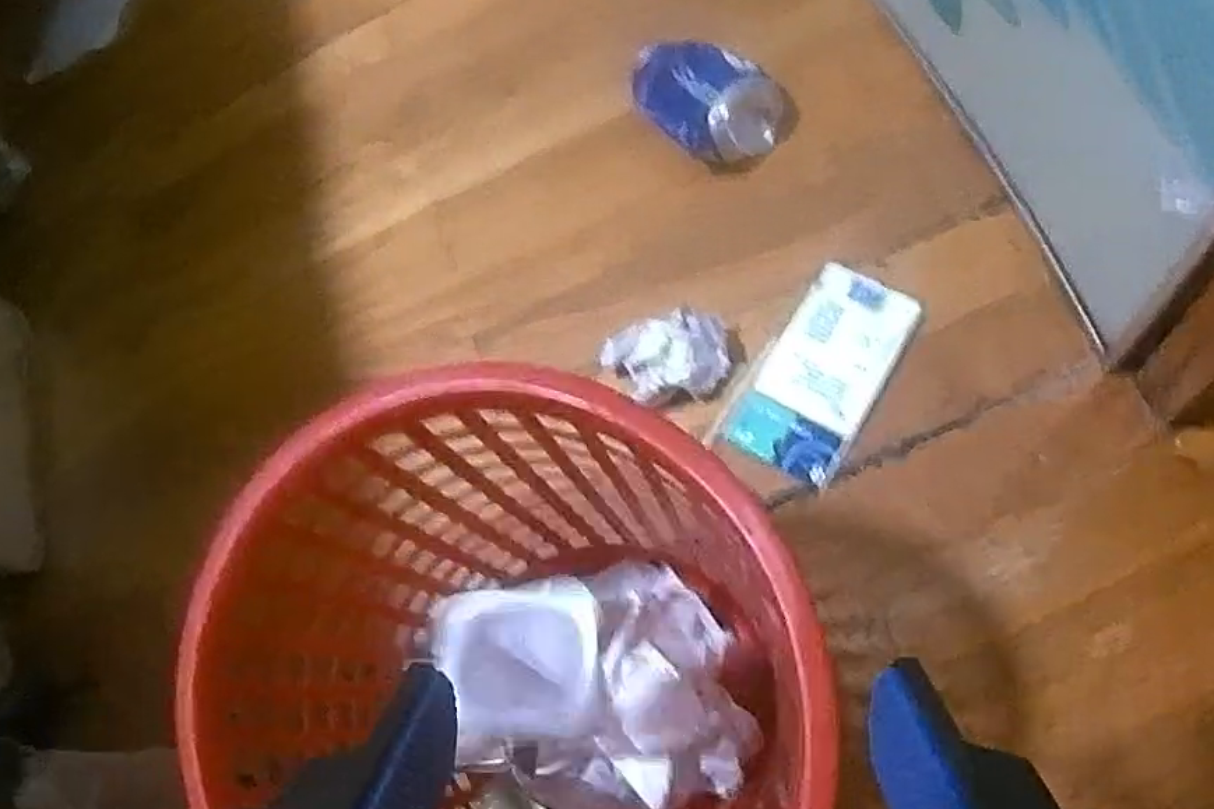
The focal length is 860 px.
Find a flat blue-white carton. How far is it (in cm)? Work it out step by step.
Location: (823, 373)
Edges: (768, 345), (874, 407)
Apparent size = √((874 − 768)² + (407 − 345)²) = 123 px
Physical size ≈ 8.0 cm
Depth = focal length × physical size / apparent size = 860 × 8.0 / 123 = 55.9 cm
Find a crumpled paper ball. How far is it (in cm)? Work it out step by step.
Location: (668, 351)
Edges: (659, 316), (686, 403)
Apparent size = √((686 − 659)² + (403 − 316)²) = 91 px
Physical size ≈ 5.8 cm
Depth = focal length × physical size / apparent size = 860 × 5.8 / 91 = 54.8 cm
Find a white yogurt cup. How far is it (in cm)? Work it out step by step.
Location: (520, 650)
Edges: (503, 589), (537, 743)
Apparent size = √((537 − 503)² + (743 − 589)²) = 158 px
Physical size ≈ 8.7 cm
Depth = focal length × physical size / apparent size = 860 × 8.7 / 158 = 47.4 cm
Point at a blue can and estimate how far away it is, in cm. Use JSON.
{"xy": [710, 101], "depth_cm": 56.5}
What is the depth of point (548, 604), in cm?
44.6
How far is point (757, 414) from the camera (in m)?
0.549
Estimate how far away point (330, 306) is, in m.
0.643
